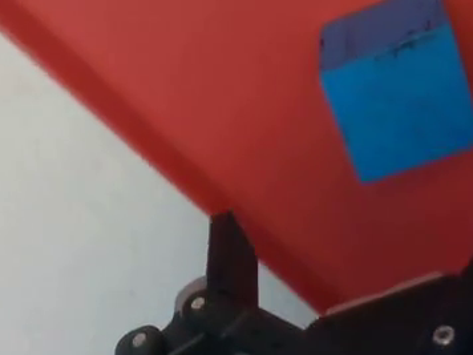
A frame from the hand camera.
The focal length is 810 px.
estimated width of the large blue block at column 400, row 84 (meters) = 0.049
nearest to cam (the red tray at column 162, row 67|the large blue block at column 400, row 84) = large blue block
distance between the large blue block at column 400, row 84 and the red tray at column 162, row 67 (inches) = 4.4
